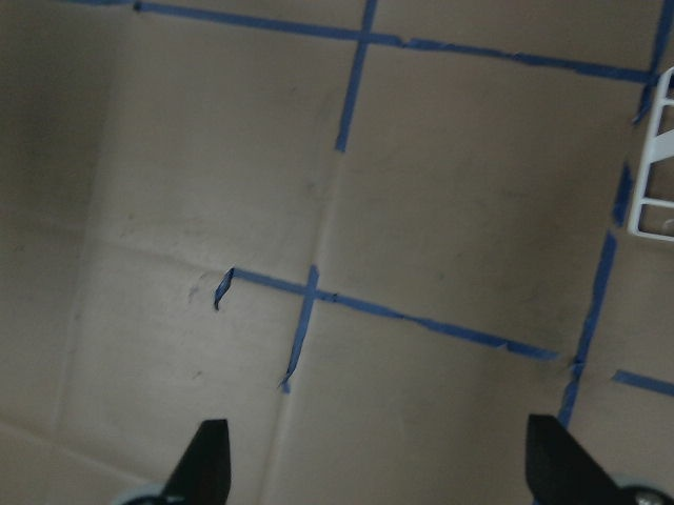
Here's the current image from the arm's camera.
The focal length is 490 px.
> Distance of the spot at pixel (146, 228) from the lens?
0.517 m.
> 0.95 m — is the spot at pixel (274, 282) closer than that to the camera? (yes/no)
Yes.
